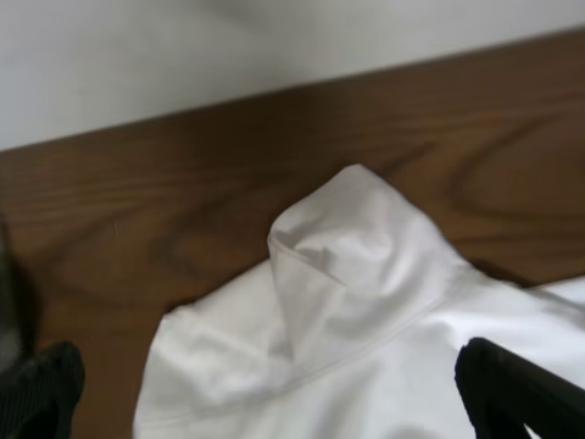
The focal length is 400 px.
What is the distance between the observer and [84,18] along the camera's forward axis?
7.83 inches

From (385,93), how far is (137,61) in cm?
17.5

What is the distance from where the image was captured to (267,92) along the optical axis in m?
0.298

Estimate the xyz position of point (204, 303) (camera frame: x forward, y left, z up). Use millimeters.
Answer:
(258, 58, -55)

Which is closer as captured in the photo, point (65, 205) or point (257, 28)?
point (257, 28)

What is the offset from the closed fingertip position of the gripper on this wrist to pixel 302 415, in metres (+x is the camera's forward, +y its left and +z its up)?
(0.146, -0.012, -0.085)

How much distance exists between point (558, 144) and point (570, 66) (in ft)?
0.216

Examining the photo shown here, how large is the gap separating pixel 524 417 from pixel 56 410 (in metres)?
0.093

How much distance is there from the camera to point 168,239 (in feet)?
0.883

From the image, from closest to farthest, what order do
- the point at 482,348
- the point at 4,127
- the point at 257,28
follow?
the point at 482,348 → the point at 257,28 → the point at 4,127

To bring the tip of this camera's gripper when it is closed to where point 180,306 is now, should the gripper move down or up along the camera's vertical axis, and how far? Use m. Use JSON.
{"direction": "down", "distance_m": 0.024}

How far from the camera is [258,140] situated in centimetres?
28.8

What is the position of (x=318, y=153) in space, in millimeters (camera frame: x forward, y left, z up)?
(286, -18, 48)

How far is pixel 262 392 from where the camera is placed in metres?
0.244

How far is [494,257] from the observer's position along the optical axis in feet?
0.872

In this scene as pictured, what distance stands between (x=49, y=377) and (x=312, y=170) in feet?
0.737

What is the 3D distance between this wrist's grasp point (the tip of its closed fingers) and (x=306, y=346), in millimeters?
164

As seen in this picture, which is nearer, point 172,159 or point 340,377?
point 340,377

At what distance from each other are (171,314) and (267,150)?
0.131 metres

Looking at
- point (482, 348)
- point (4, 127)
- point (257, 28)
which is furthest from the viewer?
point (4, 127)

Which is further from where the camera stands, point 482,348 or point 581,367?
point 581,367

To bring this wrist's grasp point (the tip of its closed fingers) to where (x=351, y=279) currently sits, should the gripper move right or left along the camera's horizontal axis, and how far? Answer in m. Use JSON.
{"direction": "right", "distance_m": 0.044}

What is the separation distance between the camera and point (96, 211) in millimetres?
275

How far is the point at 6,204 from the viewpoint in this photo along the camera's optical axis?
27.6 cm

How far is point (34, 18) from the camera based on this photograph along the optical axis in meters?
0.192

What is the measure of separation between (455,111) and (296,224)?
0.143 metres

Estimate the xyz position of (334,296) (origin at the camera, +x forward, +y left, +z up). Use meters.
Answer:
(0.259, -0.027, -0.050)
